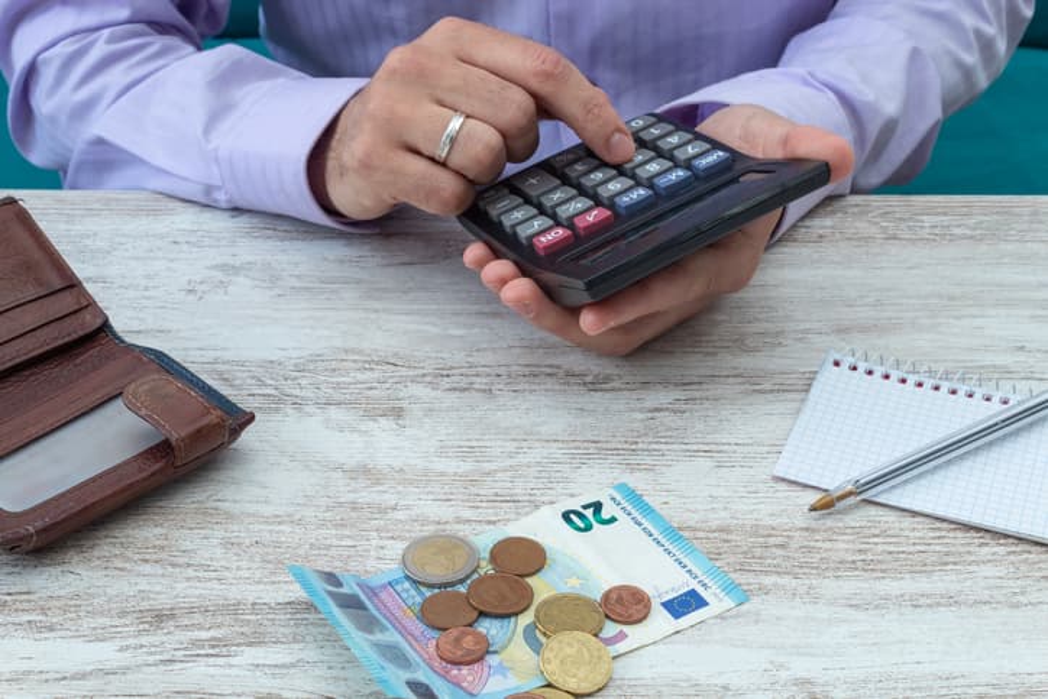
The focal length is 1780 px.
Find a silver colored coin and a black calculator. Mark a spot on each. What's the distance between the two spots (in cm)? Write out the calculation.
Silver colored coin: at (440, 560), depth ≈ 59.8 cm
Black calculator: at (630, 207), depth ≈ 66.6 cm
Offset across the image ≈ 14.1 cm
Depth offset = 66.6 - 59.8 = 6.8 cm
Distance = sqrt(offset across the image^2 + depth offset^2) = sqrt(14.1^2 + 6.8^2) = 15.7 cm
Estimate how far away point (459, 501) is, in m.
0.631
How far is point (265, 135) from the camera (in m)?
0.801
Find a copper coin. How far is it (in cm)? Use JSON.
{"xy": [500, 594], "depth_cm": 58.7}
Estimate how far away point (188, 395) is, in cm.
64.1
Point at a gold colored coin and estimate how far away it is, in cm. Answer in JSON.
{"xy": [569, 614], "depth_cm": 57.9}
